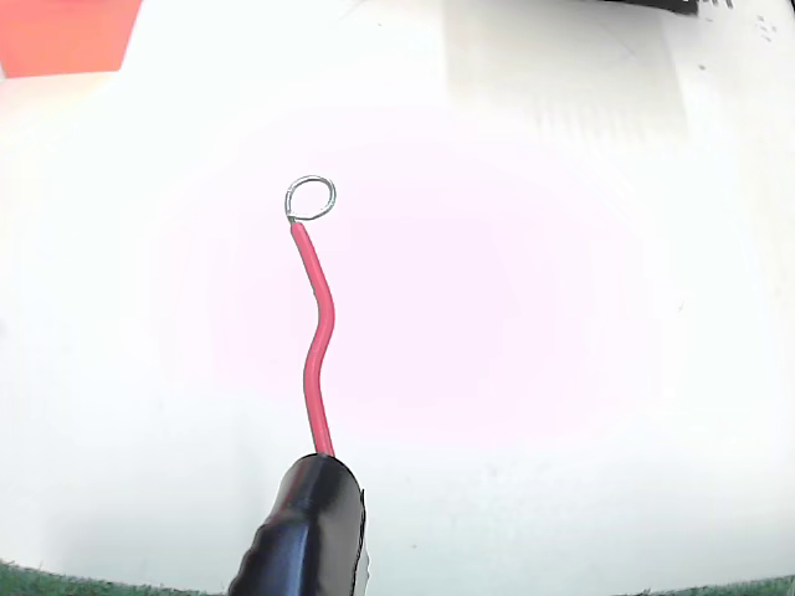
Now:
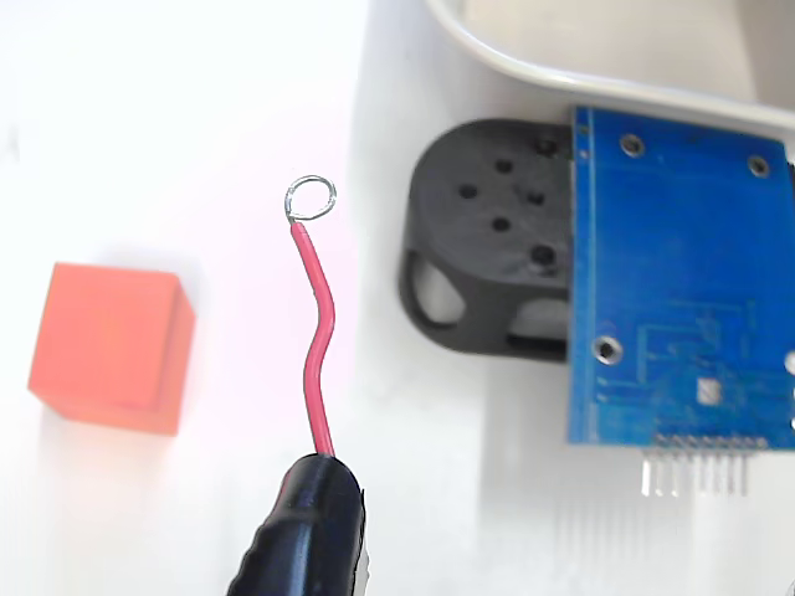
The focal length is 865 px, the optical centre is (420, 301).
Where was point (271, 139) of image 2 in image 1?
out of view
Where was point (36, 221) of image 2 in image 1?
out of view
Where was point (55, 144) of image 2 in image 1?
out of view
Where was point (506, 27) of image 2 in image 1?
out of view
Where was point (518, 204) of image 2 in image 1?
out of view
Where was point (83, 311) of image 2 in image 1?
out of view
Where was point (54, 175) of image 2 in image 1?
out of view
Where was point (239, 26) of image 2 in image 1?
out of view
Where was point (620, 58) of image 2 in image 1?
out of view
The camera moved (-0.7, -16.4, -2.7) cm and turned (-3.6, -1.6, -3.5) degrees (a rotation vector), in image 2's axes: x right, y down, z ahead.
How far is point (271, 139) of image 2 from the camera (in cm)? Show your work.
Match in image 1: out of view, so can't triangulate
Depth by eye ≈ 36.4 cm
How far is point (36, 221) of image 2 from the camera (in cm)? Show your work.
Match in image 1: out of view, so can't triangulate
Depth by eye ≈ 34.2 cm
